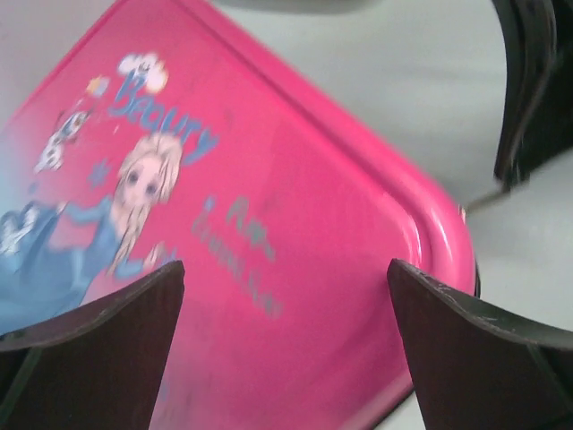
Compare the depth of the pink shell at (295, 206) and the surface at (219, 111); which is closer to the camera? The pink shell at (295, 206) is closer to the camera.
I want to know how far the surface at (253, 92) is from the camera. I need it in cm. 21.1 centimeters or so.
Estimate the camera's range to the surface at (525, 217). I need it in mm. 333 millimeters or so.
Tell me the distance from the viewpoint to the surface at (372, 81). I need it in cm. It's about 44.6 centimeters away.
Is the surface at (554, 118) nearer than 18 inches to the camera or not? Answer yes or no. Yes.
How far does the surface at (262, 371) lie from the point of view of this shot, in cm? The camera is 16.5 centimeters from the surface at (262, 371).
